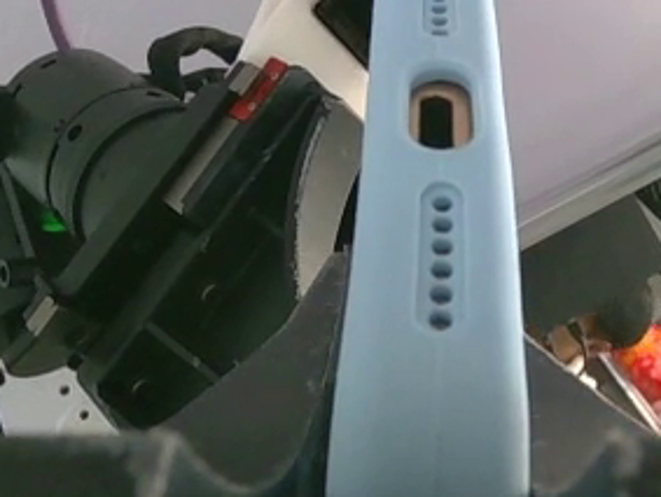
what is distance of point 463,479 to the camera In camera coordinates, point 463,479 has a depth of 2.5 in.
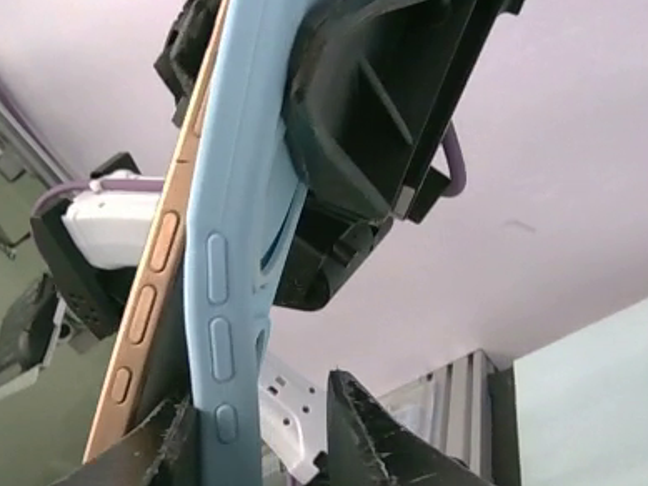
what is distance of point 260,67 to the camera In camera coordinates, point 260,67 has a depth of 4.8 in.
